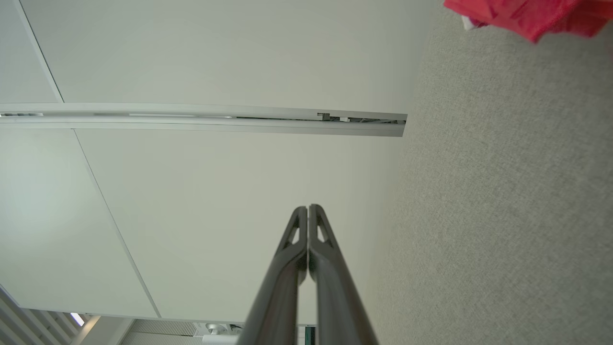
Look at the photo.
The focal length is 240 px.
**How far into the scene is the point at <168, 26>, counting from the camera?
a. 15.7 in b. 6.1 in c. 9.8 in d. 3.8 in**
a

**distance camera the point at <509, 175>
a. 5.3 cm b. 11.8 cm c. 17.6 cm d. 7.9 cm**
c

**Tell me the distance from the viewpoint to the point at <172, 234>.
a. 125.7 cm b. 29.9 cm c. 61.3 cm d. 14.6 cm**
c

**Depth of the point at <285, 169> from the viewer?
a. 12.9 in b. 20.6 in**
b

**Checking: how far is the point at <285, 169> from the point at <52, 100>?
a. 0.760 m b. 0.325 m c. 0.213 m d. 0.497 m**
d

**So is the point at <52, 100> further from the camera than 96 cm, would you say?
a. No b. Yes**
a

